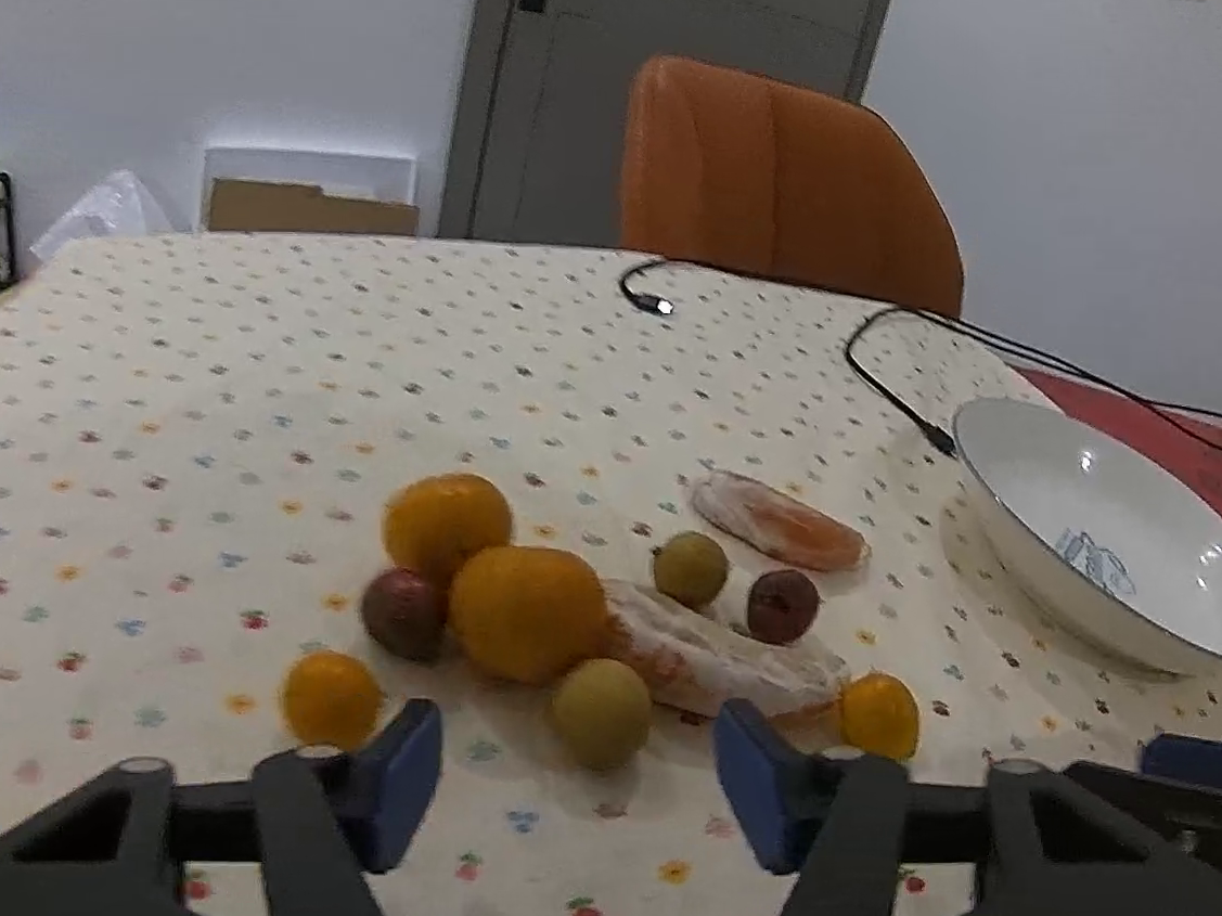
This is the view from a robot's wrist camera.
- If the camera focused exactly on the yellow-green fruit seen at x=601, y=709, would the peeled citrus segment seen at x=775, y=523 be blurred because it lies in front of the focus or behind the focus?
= behind the focus
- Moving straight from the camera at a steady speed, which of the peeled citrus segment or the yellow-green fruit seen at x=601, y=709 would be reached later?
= the peeled citrus segment
